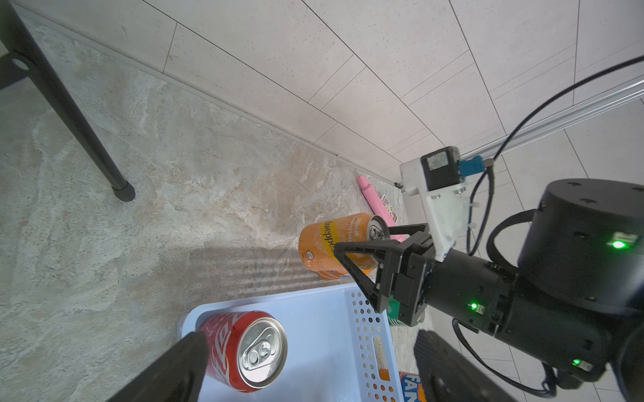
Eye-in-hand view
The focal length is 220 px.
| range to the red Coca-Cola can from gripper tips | 13.1 cm |
